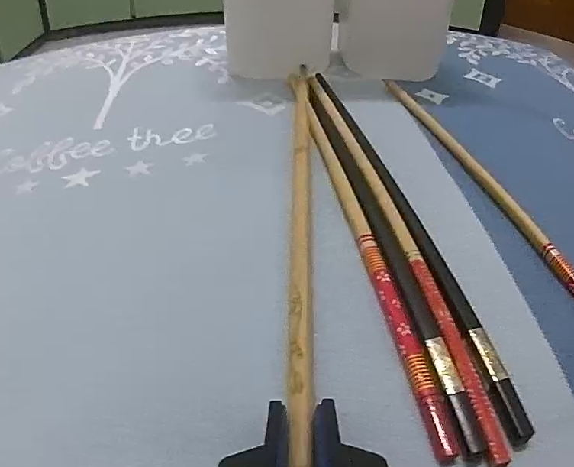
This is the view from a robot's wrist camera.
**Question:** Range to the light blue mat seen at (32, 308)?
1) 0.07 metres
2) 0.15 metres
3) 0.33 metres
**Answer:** 2

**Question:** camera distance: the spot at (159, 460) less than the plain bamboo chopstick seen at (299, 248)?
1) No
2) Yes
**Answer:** 2

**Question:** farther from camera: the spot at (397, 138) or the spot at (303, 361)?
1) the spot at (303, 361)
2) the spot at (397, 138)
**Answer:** 2

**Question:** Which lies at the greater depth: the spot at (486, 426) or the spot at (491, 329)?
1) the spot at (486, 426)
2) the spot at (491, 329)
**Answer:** 2

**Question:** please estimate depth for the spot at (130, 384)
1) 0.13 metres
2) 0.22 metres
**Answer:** 1

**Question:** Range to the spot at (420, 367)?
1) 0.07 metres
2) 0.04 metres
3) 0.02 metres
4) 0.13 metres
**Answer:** 4

